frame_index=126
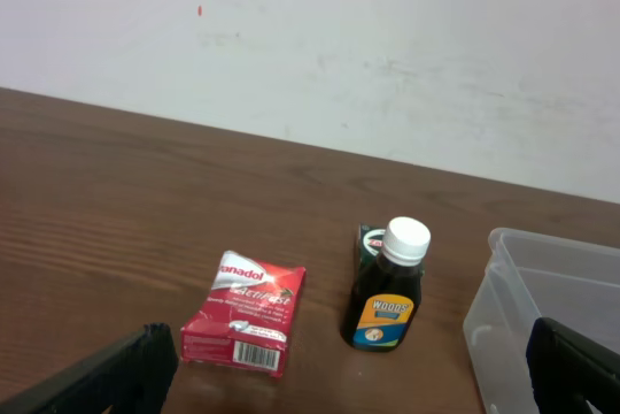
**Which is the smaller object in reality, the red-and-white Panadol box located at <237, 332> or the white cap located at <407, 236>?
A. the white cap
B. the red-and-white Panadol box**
A

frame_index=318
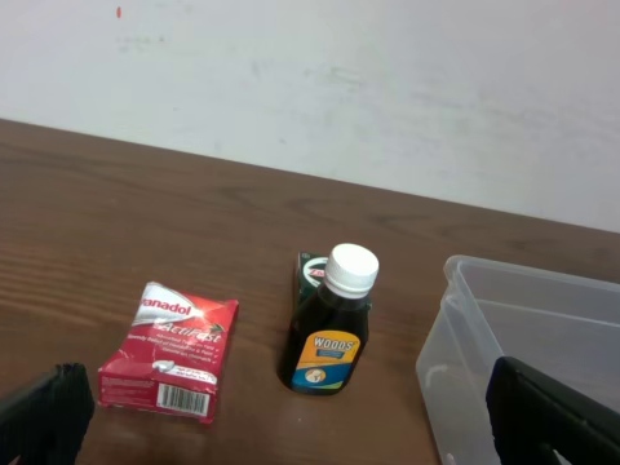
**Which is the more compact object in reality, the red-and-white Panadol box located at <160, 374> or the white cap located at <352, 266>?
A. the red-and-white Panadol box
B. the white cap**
B

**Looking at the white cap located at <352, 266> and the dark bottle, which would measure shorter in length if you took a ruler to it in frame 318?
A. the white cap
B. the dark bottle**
A

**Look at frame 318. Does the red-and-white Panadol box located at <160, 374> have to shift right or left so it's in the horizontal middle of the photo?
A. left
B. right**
B

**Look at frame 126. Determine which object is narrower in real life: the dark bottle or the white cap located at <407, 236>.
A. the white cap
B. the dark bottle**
A

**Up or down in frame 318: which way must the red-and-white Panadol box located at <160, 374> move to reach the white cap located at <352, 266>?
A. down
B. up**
B

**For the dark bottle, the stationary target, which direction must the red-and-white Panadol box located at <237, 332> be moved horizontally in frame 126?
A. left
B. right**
B

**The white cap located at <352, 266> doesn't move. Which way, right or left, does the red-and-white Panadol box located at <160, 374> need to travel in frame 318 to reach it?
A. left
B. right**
B

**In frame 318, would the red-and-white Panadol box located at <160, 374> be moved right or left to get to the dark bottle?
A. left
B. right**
B

